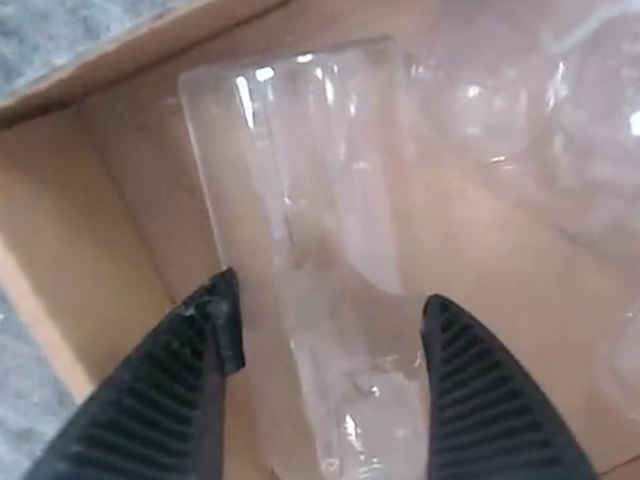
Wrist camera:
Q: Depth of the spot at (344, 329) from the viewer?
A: 168mm.
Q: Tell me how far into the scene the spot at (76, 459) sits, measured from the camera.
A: 88mm.
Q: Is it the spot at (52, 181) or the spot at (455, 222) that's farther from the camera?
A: The spot at (455, 222).
